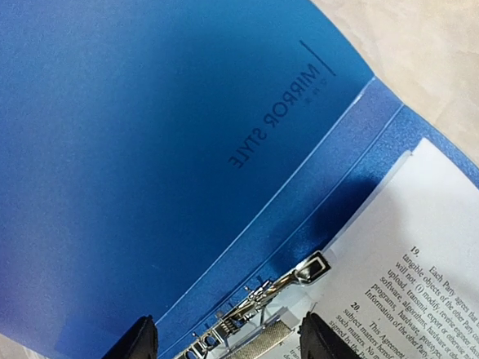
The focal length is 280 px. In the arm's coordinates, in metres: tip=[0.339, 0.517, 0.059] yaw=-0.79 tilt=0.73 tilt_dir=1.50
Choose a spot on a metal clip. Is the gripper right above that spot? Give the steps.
Metal clip: at (250, 347)
Where the gripper would land: (269, 299)
Offset right in the image: about -0.010 m
Offset up in the image: about -0.029 m
Image right, in the arm's axes = (cos(yaw), sin(yaw)) = (cos(-0.79), sin(-0.79)) = (0.704, -0.710)
Image up, in the arm's axes = (-sin(yaw), cos(yaw)) = (0.710, 0.704)
Move = offset right * image right + offset up * image up = -0.010 * (0.704, -0.710) + (-0.029) * (0.710, 0.704) = (-0.028, -0.013) m
Goal = tip + move = (0.339, 0.517) + (-0.028, -0.013) = (0.311, 0.504) m
Distance to move = sqrt((-0.028)^2 + (-0.013)^2) = 0.031 m
Lined up (within 0.02 m)? 0.031 >= 0.02, so no
